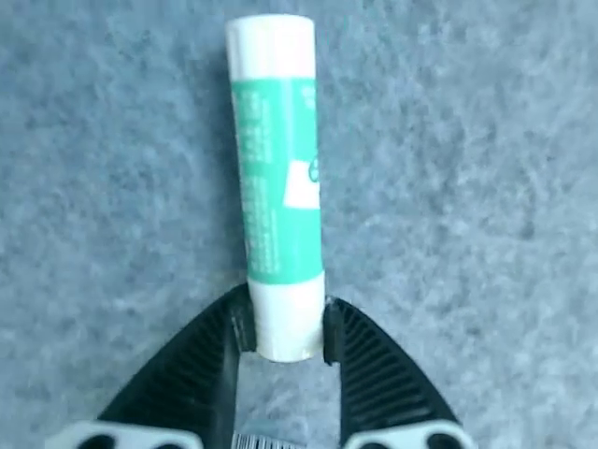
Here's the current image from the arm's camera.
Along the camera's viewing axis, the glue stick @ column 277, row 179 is 9.6cm out.
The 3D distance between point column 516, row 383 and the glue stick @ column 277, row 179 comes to 11.2cm.
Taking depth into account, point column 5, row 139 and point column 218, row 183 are 5.8cm apart.
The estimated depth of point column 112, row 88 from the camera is 10.9cm.
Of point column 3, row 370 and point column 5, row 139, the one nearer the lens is point column 5, row 139.
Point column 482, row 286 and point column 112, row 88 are 12.0cm apart.
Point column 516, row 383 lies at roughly 14.5cm from the camera.
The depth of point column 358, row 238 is 12.5cm.
